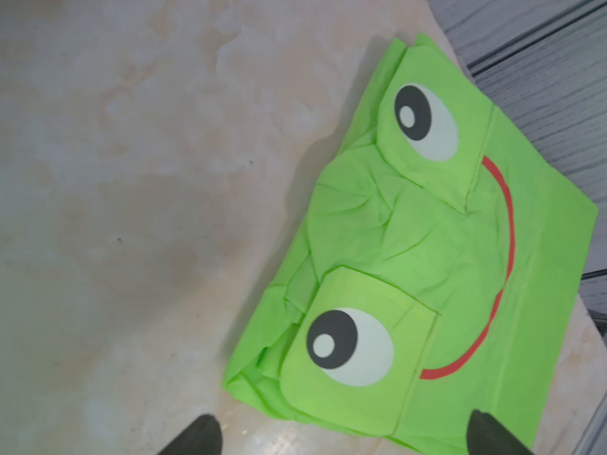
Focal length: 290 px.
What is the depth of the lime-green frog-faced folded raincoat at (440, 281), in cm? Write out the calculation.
True size ≈ 23.0 cm
Endpoints: (364, 436), (517, 128)
Apparent size = sqrt((517 - 364)^2 + (436 - 128)^2) = 344 px
Depth = focal length * true size / apparent size = 290 * 23.0 / 344 = 19.4 cm
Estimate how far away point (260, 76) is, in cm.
16.4
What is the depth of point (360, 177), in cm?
16.9
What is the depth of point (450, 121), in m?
0.195
